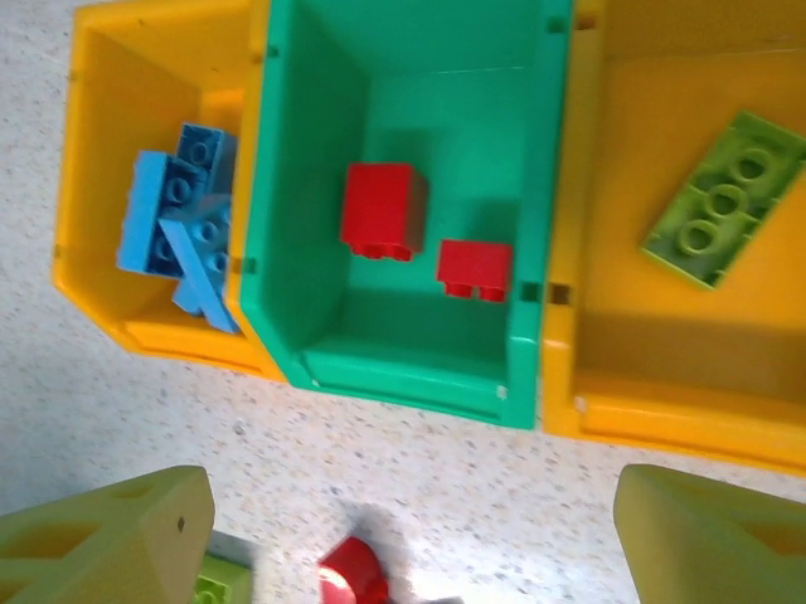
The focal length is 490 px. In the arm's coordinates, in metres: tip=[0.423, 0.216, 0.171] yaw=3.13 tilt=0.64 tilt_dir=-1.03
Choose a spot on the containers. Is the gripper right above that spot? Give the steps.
Containers: at (416, 378)
Spot straight below the gripper: (512, 411)
Error right in the picture ~ -0.041 m
Error up in the picture ~ 0.014 m
Picture right, in the arm's axes = (cos(yaw), sin(yaw)) = (cos(3.13), sin(3.13)) = (-1.000, 0.012)
Picture up, in the arm's axes = (-sin(yaw), cos(yaw)) = (-0.012, -1.000)
Move = error right * picture right + error up * picture up = -0.041 * (-1.000, 0.012) + 0.014 * (-0.012, -1.000) = (0.041, -0.014) m
Goal = tip + move = (0.423, 0.216) + (0.041, -0.014) = (0.464, 0.202) m
Distance to move = sqrt(0.041**2 + (-0.014)**2) = 0.043 m
Lined up (within 0.02 m)? 0.043 >= 0.02, so no
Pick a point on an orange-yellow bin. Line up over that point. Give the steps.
Orange-yellow bin: at (101, 139)
Spot straight below the gripper: (512, 411)
Error right in the picture ~ -0.205 m
Error up in the picture ~ 0.137 m
Picture right, in the arm's axes = (cos(yaw), sin(yaw)) = (cos(3.13), sin(3.13)) = (-1.000, 0.012)
Picture up, in the arm's axes = (-sin(yaw), cos(yaw)) = (-0.012, -1.000)
Move = error right * picture right + error up * picture up = -0.205 * (-1.000, 0.012) + 0.137 * (-0.012, -1.000) = (0.203, -0.139) m
Goal = tip + move = (0.423, 0.216) + (0.203, -0.139) = (0.626, 0.077) m
Distance to move = sqrt(0.203**2 + (-0.139)**2) = 0.246 m
Already lined up (within 0.02 m)? 0.246 >= 0.02, so no
